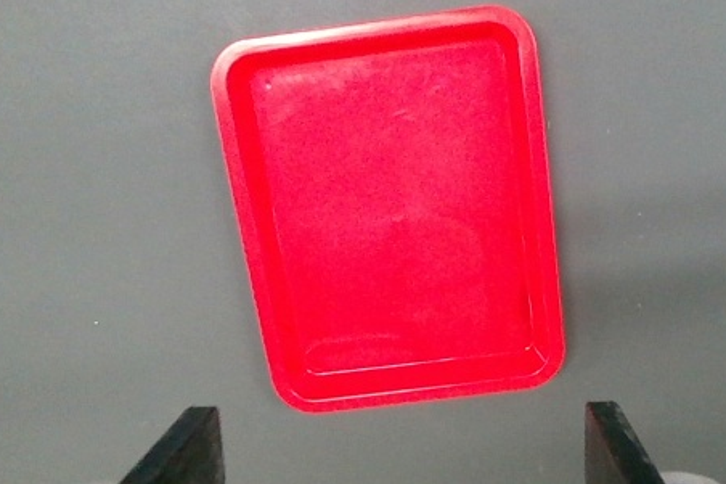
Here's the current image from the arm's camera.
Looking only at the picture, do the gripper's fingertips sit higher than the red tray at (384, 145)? No.
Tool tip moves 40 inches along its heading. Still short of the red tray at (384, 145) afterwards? No.
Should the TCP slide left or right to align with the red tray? Left.
